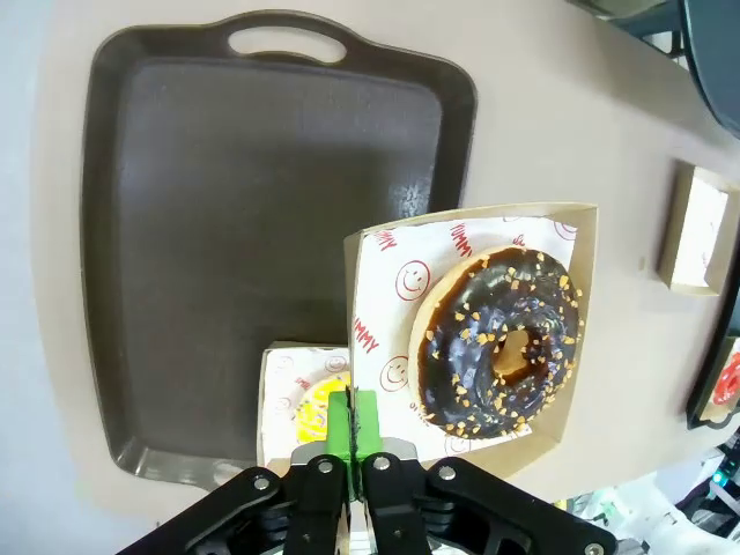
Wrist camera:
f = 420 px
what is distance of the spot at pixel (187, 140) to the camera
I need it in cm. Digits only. 28.4
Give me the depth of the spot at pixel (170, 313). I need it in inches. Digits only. 12.6
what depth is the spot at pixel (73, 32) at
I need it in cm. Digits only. 23.3
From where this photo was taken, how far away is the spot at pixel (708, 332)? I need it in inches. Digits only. 18.7
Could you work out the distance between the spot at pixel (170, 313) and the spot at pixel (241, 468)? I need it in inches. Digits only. 6.9
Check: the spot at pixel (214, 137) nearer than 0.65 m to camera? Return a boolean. true
